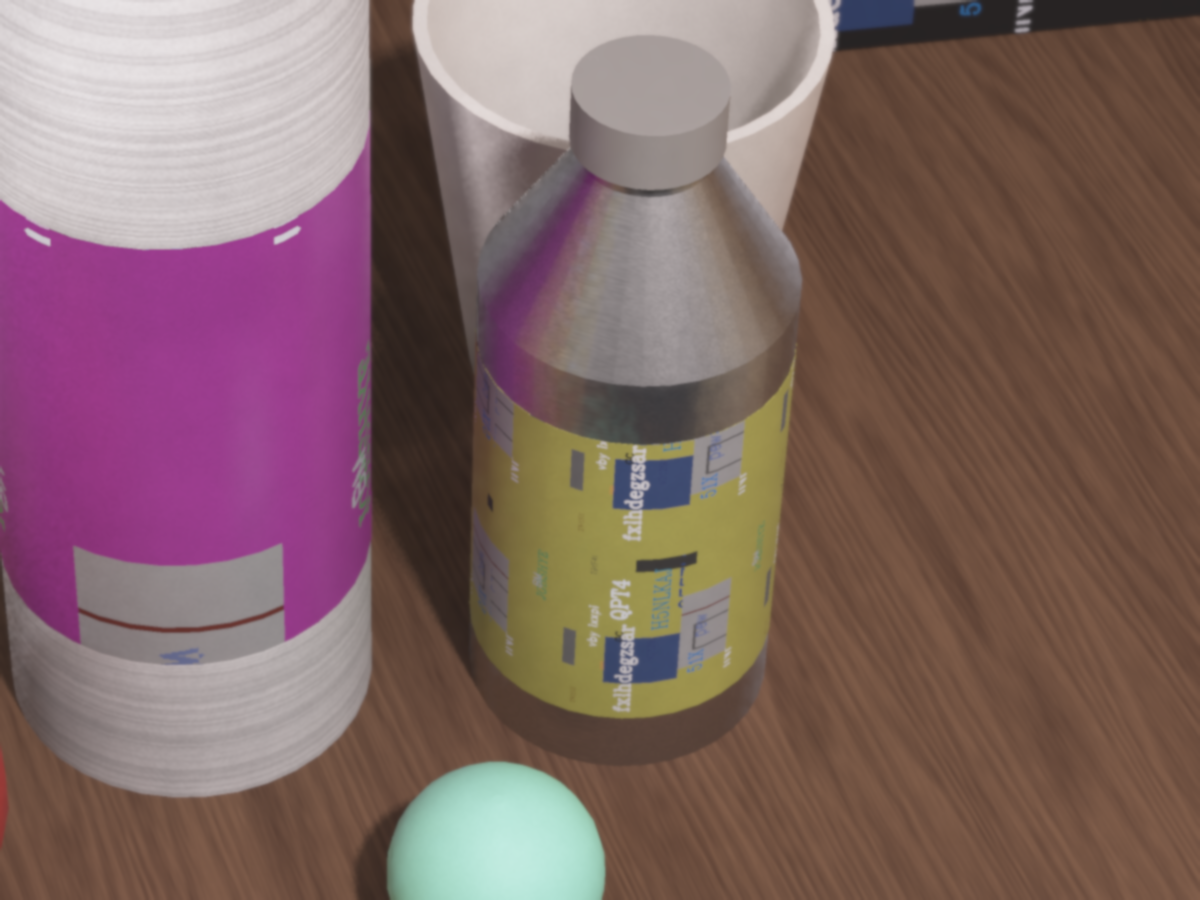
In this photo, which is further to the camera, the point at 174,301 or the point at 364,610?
the point at 364,610

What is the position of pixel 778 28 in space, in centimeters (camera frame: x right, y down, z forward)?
(3.9, -9.3, 88.6)

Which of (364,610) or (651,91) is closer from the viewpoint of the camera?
(651,91)

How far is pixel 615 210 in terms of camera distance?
754 mm

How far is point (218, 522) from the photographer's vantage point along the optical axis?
77.2 centimetres

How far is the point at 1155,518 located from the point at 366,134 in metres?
0.236

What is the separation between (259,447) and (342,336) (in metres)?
0.026

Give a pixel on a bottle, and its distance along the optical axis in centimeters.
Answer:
[631, 423], 76.8 centimeters

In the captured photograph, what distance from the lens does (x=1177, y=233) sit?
0.965 metres

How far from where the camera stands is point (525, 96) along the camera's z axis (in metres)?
0.912

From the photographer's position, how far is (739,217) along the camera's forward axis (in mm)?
765

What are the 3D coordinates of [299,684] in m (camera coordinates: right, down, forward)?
(-0.061, 0.048, 0.815)

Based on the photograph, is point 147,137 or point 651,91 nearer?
point 147,137

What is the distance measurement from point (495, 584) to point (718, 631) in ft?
0.152

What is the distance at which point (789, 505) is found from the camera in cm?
89.4

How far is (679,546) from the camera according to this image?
79.3 cm

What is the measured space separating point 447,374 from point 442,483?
36mm

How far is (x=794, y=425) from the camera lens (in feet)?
2.993
